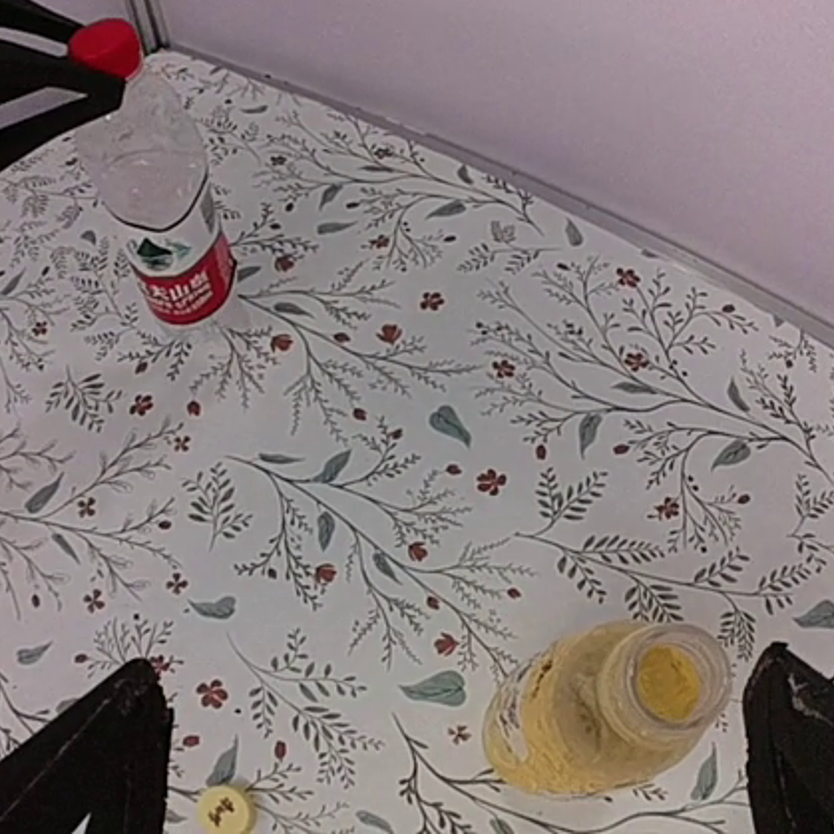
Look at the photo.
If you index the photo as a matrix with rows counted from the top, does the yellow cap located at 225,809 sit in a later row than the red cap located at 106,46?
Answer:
Yes
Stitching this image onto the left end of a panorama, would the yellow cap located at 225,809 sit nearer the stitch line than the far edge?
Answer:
No
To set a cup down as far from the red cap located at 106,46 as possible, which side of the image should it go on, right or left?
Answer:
Right
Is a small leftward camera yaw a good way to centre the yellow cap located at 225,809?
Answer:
Yes
